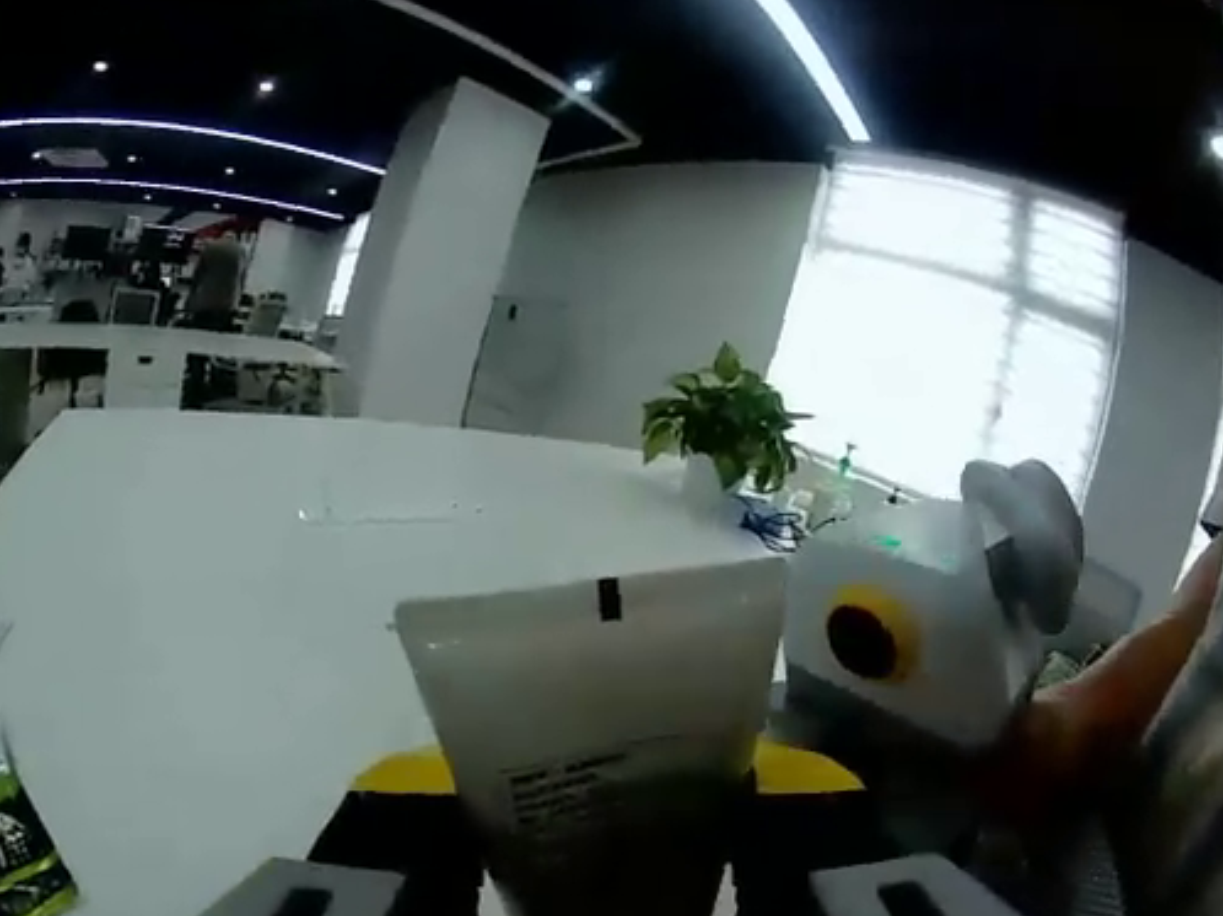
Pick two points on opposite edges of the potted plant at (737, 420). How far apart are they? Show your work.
Real span ≈ 29.1 cm
Opposite edges: (685, 474), (771, 385)
Span in the image = sqrt((771 - 685)^2 + (474 - 385)^2) = 124 px
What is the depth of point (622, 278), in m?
3.119
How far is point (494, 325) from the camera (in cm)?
365.4
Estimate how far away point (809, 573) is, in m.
0.129
